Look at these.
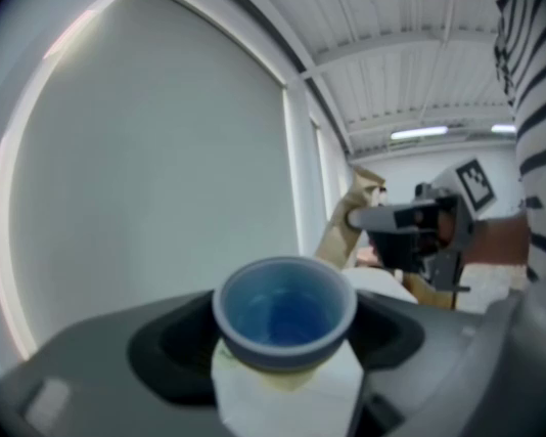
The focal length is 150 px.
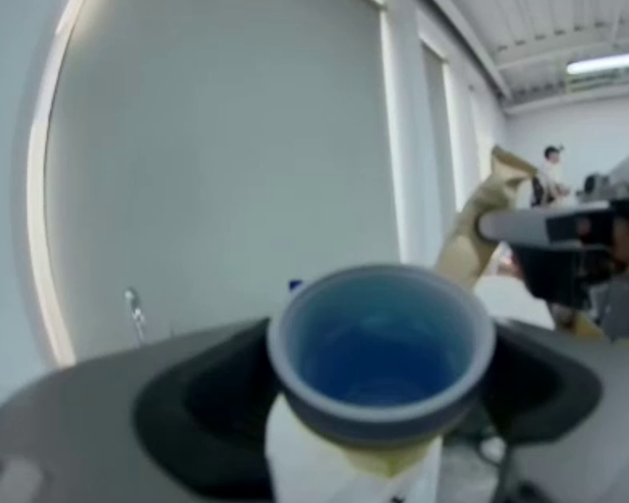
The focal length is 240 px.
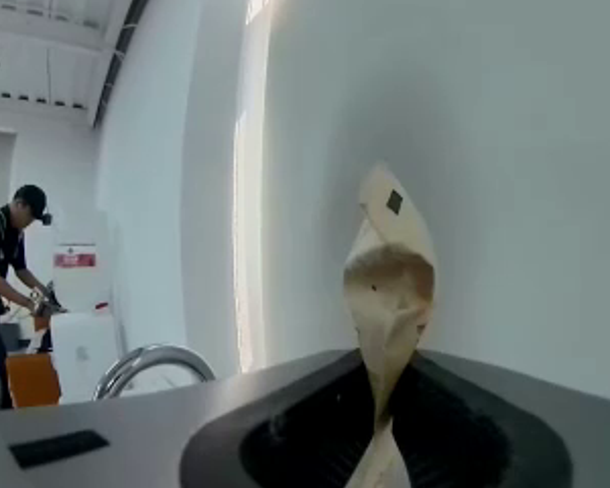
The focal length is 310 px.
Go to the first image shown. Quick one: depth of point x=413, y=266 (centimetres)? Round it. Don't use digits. Fifteen centimetres.
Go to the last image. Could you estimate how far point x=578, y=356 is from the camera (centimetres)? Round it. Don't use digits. Twenty-three centimetres.
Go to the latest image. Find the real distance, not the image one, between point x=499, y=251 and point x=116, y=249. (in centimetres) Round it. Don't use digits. One hundred forty-six centimetres.
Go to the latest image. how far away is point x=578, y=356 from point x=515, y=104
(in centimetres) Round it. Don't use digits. Twenty-eight centimetres.
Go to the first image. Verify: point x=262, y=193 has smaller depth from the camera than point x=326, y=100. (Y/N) Y.
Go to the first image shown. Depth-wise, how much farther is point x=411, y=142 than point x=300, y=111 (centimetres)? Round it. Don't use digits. One hundred forty-eight centimetres.
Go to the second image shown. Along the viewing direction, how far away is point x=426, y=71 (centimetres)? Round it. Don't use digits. One hundred forty-three centimetres.
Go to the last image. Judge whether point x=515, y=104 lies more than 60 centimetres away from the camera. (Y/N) N.
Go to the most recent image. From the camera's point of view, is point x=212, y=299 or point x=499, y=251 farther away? Point x=212, y=299.
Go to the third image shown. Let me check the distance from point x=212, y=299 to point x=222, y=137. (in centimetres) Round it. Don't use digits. Thirty-three centimetres.
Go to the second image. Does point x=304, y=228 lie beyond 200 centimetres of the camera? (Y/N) N.
